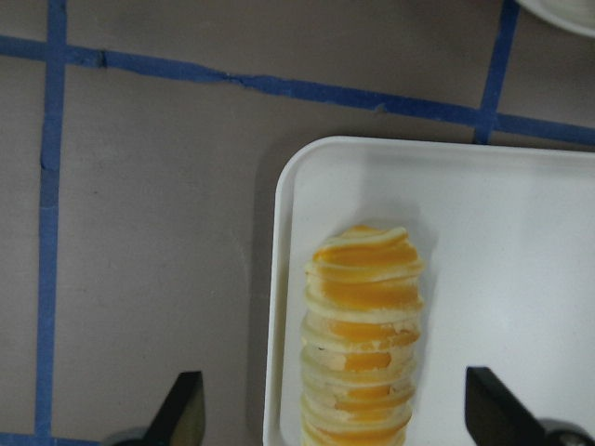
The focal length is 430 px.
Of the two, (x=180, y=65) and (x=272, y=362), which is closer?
(x=180, y=65)

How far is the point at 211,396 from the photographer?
0.271 m

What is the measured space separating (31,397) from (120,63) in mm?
209

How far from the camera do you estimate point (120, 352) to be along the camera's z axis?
0.261 metres

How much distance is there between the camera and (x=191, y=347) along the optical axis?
26.3cm

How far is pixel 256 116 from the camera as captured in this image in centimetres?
23.6

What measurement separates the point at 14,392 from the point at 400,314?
0.784ft

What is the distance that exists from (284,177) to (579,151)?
174 mm

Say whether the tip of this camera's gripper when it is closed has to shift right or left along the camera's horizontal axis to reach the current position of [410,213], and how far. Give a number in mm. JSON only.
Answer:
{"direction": "right", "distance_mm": 52}

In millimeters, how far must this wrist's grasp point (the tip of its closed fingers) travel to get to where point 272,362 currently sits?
109

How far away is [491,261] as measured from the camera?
0.261 meters

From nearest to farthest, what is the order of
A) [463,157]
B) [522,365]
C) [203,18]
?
[203,18] < [463,157] < [522,365]

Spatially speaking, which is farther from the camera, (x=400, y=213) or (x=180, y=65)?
(x=400, y=213)

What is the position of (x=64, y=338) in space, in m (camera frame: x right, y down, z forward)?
(-0.143, 0.071, 0.257)

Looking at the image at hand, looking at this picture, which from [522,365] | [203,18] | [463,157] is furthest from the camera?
[522,365]

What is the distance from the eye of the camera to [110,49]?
22.5cm

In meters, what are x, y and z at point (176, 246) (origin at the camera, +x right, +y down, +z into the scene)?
(-0.074, 0.015, 0.249)

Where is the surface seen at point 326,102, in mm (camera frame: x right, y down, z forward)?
(13, -65, 236)

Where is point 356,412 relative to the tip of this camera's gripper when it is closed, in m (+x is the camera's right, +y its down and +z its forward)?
(0.018, 0.043, 0.070)

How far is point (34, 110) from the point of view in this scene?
9.01 inches

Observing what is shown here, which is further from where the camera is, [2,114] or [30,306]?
[30,306]

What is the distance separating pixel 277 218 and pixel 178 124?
0.246 ft

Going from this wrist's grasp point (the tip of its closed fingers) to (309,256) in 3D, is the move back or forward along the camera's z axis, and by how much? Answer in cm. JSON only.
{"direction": "forward", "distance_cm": 9.4}

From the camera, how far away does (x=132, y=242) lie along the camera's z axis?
24.7cm

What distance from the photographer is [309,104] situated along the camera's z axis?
0.775 ft

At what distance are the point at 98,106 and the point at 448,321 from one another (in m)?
0.239

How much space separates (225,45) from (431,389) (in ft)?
0.797
